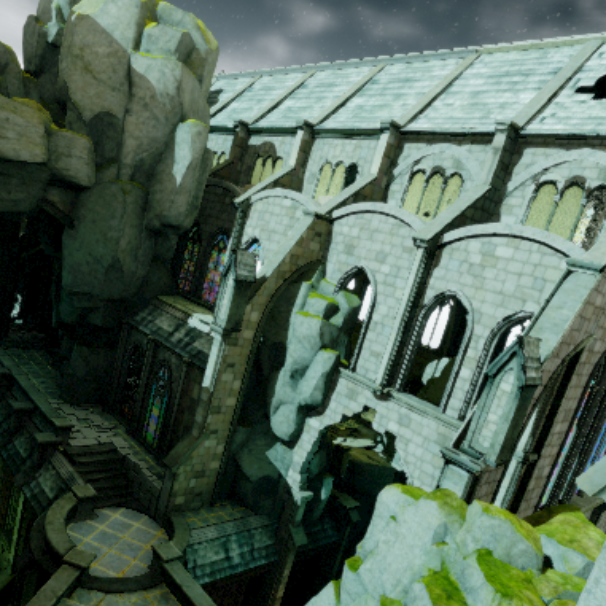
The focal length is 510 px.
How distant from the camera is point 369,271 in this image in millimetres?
22721

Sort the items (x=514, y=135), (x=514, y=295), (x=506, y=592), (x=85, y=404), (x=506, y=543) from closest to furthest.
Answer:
(x=506, y=592), (x=506, y=543), (x=514, y=295), (x=514, y=135), (x=85, y=404)

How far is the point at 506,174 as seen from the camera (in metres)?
23.1

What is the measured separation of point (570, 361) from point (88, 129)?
24.2 meters

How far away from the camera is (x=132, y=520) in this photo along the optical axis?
2200cm

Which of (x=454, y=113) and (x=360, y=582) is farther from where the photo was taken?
(x=454, y=113)

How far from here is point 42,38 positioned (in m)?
33.3

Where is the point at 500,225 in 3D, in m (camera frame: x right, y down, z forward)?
(6.89, -2.67, 19.30)

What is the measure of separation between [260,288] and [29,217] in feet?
46.8

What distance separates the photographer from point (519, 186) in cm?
2267

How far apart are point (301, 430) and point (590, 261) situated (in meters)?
13.8

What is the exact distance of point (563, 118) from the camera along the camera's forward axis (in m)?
22.6

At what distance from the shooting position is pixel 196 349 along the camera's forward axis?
24.8 m

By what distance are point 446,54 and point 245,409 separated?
2268 cm

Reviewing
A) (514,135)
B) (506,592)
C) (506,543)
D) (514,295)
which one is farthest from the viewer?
(514,135)

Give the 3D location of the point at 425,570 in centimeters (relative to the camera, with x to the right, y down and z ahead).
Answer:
(315, 700, 1307)

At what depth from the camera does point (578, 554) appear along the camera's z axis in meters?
13.9

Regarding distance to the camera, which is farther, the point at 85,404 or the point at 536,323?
the point at 85,404

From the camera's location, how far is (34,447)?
24.7 metres

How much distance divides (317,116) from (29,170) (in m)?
16.3

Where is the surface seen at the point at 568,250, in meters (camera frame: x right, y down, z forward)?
(8.47, -1.60, 17.69)

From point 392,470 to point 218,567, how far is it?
14185 millimetres

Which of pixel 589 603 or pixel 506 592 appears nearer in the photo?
pixel 589 603
